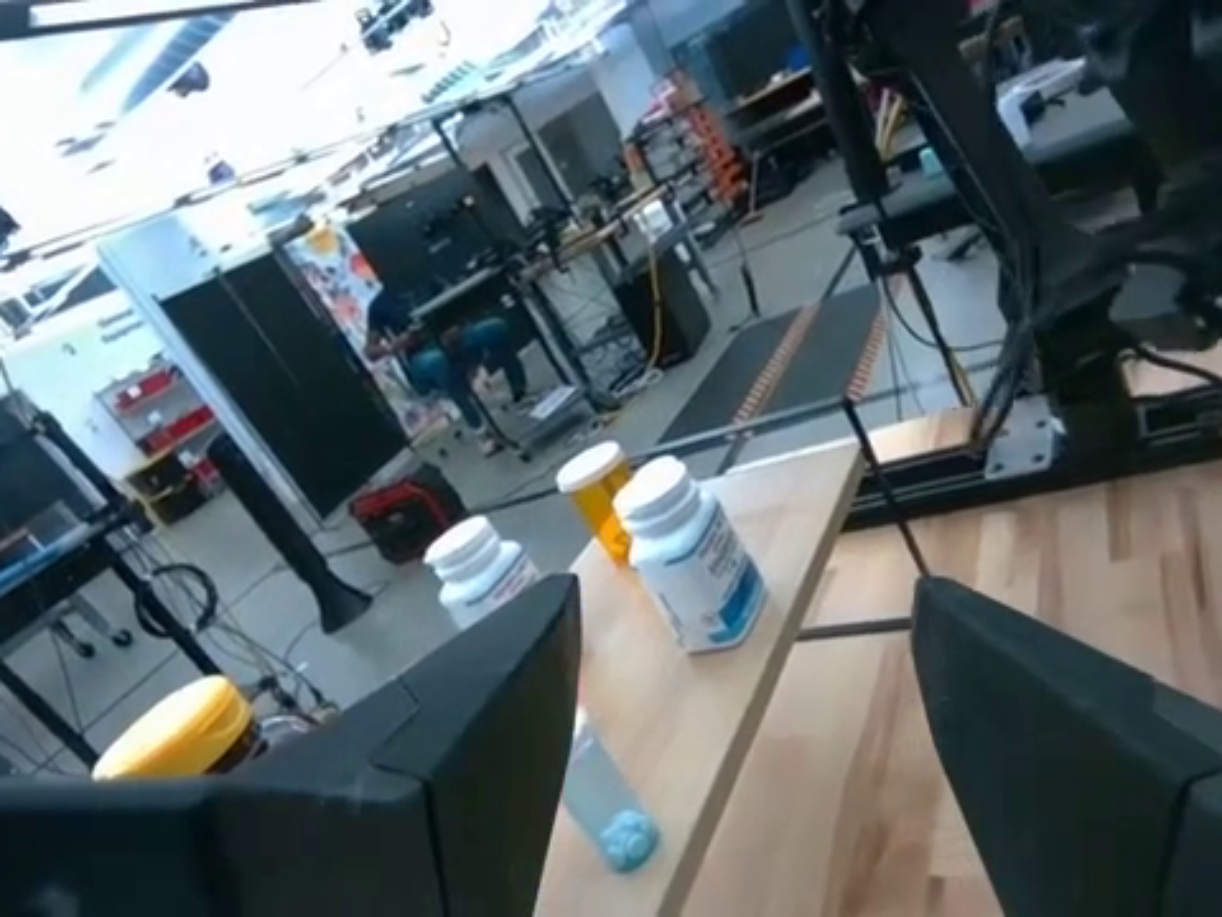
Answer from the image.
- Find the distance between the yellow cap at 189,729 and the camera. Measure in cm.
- Roughly 25.5 cm.
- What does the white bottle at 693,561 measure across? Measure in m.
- Roughly 0.047 m.
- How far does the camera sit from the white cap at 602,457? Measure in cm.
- Roughly 51.4 cm.
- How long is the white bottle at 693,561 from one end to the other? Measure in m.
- Roughly 0.092 m.
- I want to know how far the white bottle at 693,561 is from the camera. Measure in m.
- Roughly 0.370 m.
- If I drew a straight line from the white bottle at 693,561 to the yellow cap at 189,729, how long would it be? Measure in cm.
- Roughly 20.1 cm.
